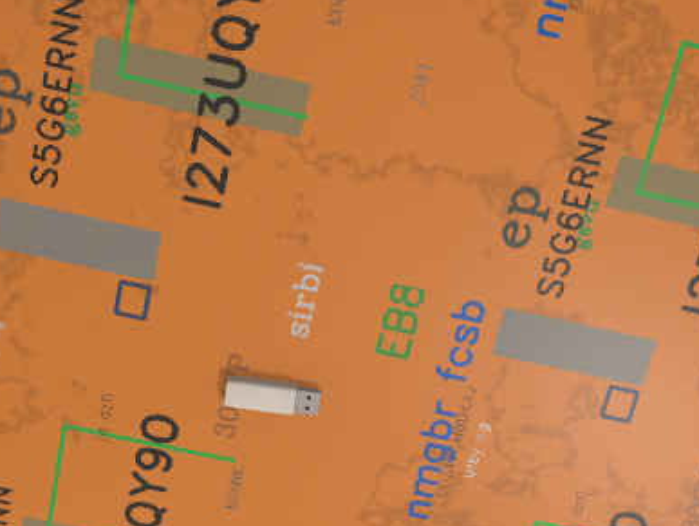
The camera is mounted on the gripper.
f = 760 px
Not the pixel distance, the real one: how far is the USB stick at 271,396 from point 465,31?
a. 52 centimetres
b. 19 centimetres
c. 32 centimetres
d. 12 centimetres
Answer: b
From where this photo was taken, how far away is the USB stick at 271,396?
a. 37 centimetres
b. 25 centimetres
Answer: a
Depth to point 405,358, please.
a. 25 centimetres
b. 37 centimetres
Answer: b
